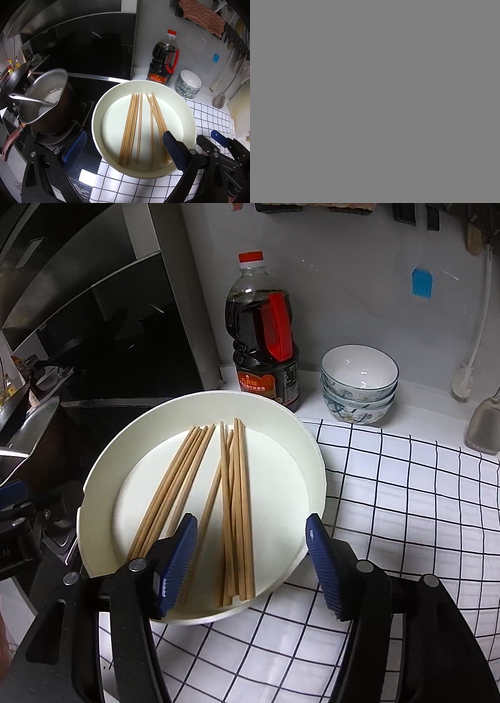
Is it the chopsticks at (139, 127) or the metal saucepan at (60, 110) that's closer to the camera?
The metal saucepan
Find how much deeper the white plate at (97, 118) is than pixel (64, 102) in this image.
5.6 centimetres
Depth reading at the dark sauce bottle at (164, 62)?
29.0 centimetres
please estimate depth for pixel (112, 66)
37.4 centimetres
